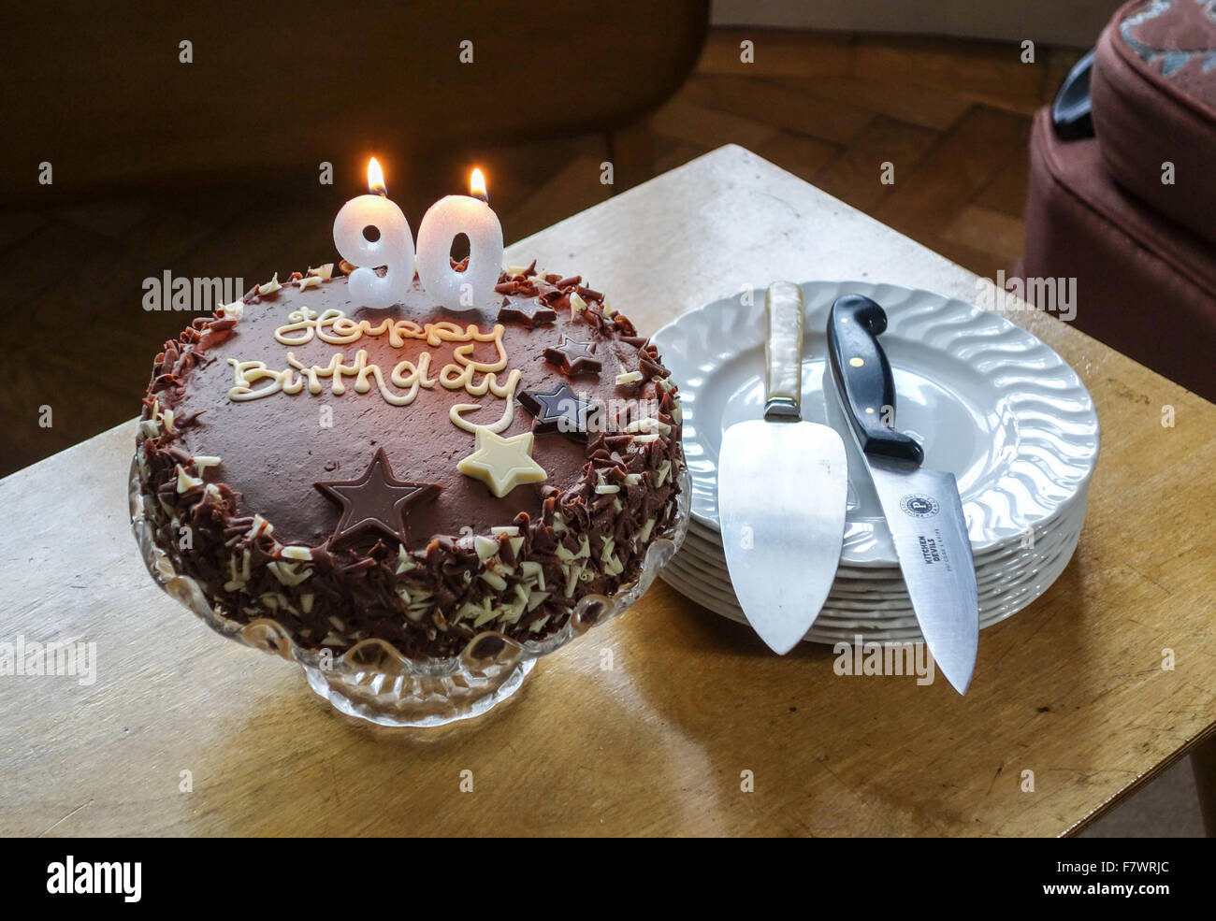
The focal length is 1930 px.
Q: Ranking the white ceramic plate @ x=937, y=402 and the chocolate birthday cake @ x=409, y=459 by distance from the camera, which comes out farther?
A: the white ceramic plate
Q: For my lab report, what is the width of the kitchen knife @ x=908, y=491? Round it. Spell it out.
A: four centimetres
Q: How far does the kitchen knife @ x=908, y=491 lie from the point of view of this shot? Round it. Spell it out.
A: ninety-two centimetres
